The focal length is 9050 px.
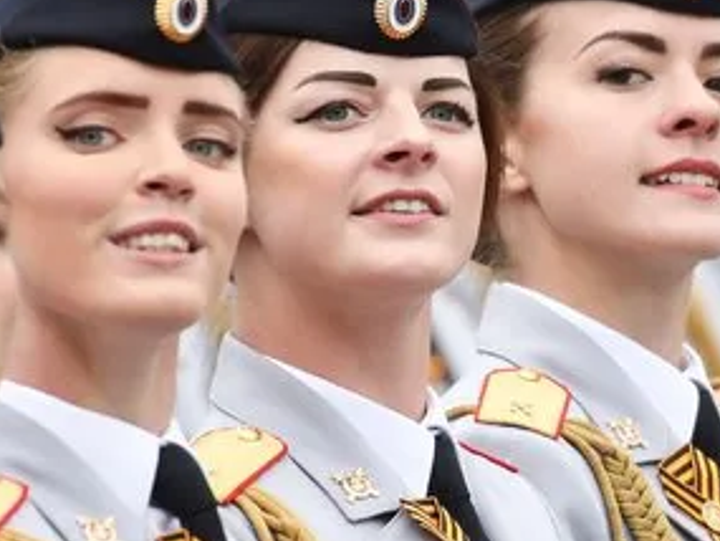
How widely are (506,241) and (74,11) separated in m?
2.06

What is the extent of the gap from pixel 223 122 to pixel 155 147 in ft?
0.77

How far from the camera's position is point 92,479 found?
1113cm

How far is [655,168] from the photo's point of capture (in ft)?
41.7

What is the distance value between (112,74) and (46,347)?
37 centimetres

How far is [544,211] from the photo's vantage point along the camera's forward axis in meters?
12.9

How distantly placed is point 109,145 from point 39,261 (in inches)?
7.1

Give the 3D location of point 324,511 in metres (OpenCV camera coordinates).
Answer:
(-0.05, 0.31, 11.72)

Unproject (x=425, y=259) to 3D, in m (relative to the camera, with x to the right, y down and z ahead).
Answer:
(0.09, -0.01, 11.78)

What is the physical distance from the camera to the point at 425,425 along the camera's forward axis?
39.4 feet

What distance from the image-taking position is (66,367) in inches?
442

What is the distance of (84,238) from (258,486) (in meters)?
0.72

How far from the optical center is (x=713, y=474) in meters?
12.9

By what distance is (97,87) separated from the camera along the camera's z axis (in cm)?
1108

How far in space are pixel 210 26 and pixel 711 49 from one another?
178 cm

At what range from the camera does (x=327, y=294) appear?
38.9 feet

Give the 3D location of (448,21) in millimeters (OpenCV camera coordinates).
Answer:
(118, -331, 12063)

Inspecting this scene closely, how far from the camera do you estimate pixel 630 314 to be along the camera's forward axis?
42.5 ft
